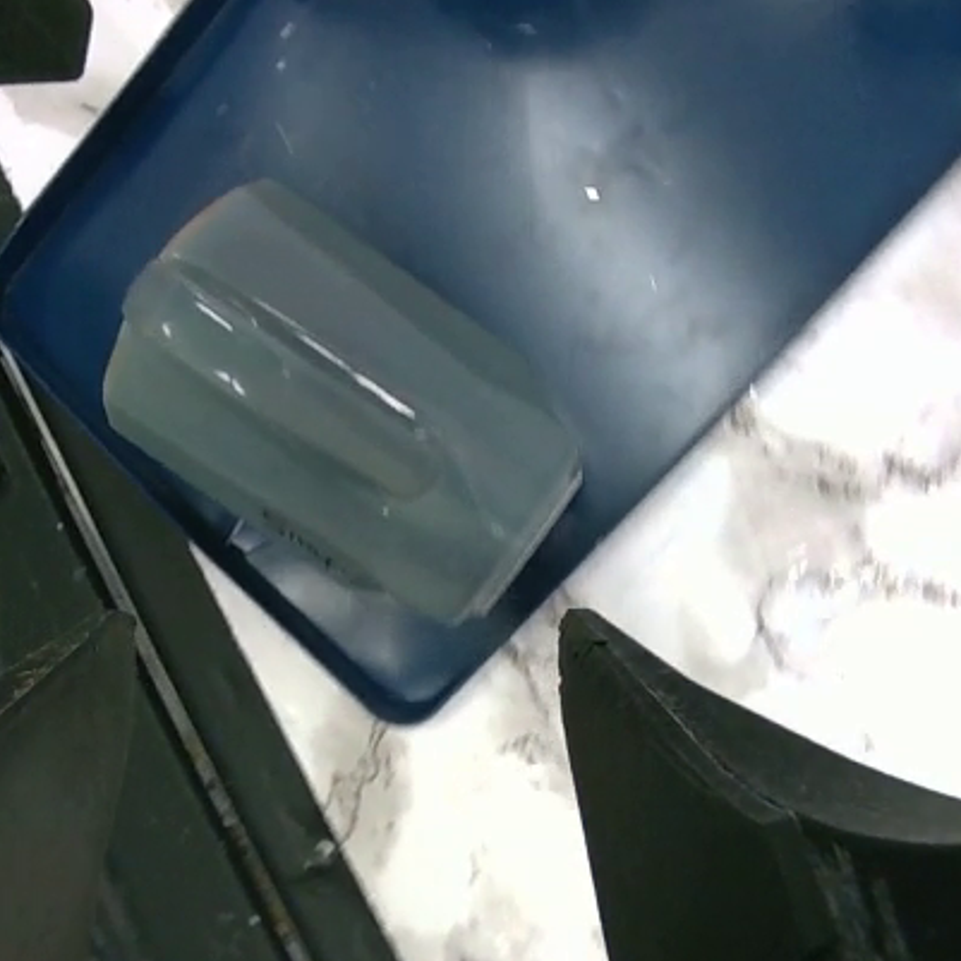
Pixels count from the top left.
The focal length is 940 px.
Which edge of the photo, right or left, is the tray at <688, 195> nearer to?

right

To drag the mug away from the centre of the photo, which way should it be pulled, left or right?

left

